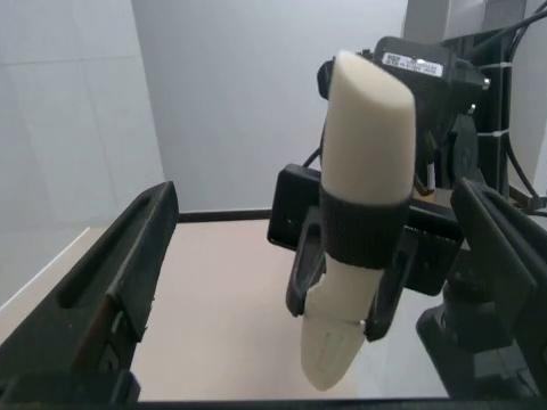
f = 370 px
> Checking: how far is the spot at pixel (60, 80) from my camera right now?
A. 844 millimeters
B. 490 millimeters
A
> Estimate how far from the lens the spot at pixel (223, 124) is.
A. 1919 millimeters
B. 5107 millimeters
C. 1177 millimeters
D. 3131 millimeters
A
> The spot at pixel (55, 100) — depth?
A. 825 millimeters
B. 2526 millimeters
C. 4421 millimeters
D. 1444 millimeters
A
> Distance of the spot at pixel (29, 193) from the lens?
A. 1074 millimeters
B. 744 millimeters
B
